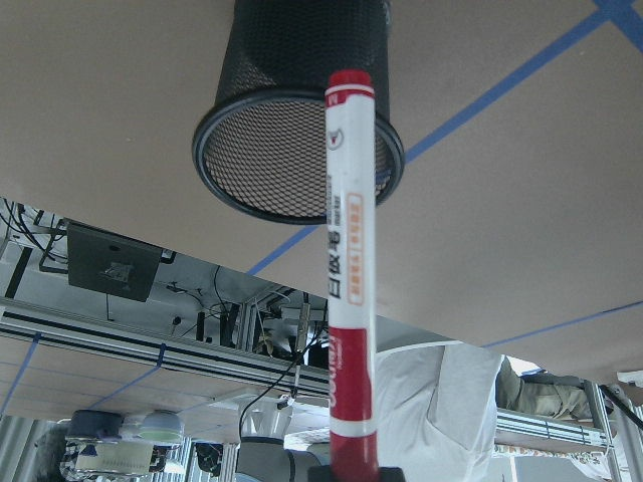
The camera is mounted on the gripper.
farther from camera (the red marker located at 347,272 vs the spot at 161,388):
spot at 161,388
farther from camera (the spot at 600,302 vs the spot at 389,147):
spot at 600,302
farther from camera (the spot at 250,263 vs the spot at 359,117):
spot at 250,263
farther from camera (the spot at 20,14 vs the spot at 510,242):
spot at 510,242
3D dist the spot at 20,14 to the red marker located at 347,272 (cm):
28
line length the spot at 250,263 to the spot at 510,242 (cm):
29
